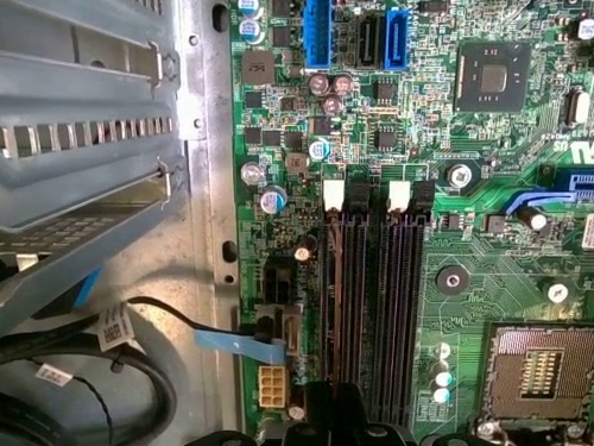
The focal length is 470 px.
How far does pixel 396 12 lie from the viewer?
149mm

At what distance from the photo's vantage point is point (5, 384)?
21.0 centimetres

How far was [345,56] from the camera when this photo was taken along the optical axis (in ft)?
0.523

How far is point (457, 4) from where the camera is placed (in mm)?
155

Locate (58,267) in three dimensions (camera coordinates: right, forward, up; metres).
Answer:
(-0.047, 0.092, -0.009)

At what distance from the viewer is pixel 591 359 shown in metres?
0.179

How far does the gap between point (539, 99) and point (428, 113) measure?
0.037 metres

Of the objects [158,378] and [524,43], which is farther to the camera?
[158,378]

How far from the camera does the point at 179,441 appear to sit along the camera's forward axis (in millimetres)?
217

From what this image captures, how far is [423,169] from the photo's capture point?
167mm

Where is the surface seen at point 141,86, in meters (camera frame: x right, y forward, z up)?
(-0.044, 0.136, 0.039)

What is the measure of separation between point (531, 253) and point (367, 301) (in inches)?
2.49

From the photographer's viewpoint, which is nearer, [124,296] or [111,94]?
[111,94]

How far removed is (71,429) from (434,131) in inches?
8.23

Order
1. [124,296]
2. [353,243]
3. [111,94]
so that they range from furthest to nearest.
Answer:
[124,296] → [353,243] → [111,94]

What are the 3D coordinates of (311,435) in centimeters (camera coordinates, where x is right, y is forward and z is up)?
(0.4, 10.8, -5.1)

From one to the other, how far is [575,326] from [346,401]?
0.103m

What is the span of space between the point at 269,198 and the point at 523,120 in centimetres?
9.1

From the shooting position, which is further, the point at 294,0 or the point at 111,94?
the point at 294,0

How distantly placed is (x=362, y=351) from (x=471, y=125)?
0.092m

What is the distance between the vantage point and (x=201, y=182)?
7.26 inches

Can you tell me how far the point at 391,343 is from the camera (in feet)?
0.581

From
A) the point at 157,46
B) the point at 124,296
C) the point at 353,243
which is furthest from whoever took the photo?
the point at 124,296
